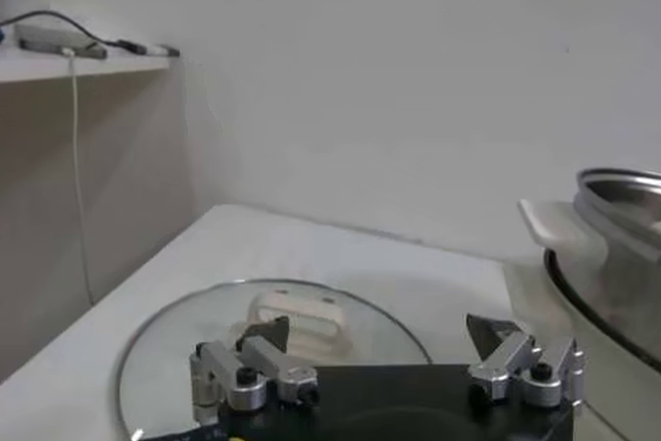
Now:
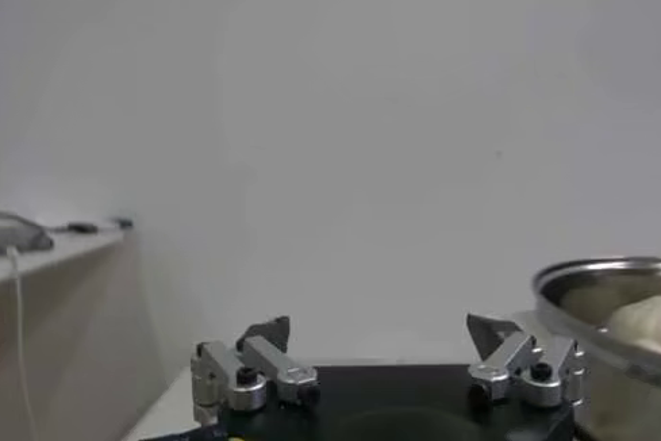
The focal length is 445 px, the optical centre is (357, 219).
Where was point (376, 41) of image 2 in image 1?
out of view
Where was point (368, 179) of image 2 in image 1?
[426, 51]
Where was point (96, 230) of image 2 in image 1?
[145, 52]
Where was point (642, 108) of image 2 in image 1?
out of view
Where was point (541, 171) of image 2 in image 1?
[609, 78]
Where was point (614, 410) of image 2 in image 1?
[629, 294]
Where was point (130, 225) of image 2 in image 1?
[177, 54]
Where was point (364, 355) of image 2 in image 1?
[384, 226]
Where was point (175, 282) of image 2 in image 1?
[215, 120]
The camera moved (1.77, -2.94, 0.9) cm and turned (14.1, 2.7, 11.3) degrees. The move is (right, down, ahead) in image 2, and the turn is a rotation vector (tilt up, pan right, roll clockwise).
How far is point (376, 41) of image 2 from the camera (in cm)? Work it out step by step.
Same point in image 1: out of view, so can't triangulate
Depth by eye ~ 62.3 cm
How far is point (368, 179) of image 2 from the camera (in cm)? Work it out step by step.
Same point in image 1: (426, 51)
Lens distortion: small
Corrected for the turn = (426, 51) rotated by (-14.1, -2.7, -11.3) degrees = (380, 160)
Shift in y = 160 - 179 = -19 px
Pixels from centre = 160 - 219 = -59 px
Depth = (focal length * move down - pixels from centre * move ahead) / shift = (445 * (-2.94) - (-59) * 0.9) / (-19) = (-1308.3 - (-53.1)) / (-19) = -1255.2 / (-19) = 66.1 cm
